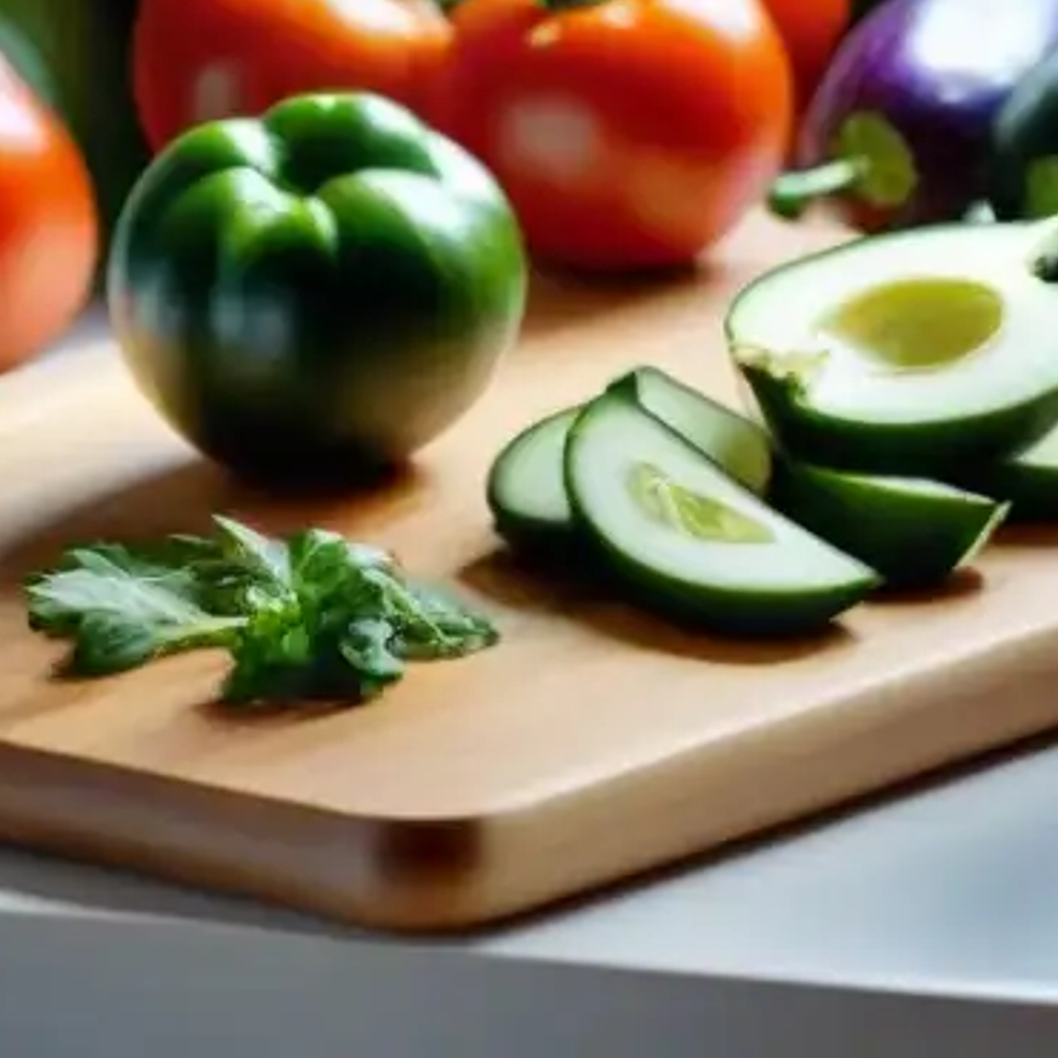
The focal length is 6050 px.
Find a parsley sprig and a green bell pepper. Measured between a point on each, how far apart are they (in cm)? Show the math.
Parsley sprig: pixel (253, 610), depth ≈ 108.7 cm
Green bell pepper: pixel (315, 290), depth ≈ 116.0 cm
Gap in the image plane ≈ 5.4 cm
Depth gap = 116.0 - 108.7 = 7.3 cm
Straight-line distance = √(gap in the image plane² + depth gap²) = √(5.4² + 7.3²) = 9.1 cm
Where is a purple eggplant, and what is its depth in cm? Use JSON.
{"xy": [1002, 32], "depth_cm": 133.2}
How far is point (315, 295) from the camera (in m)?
1.16
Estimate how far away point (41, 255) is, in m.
1.27
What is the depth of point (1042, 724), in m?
1.11
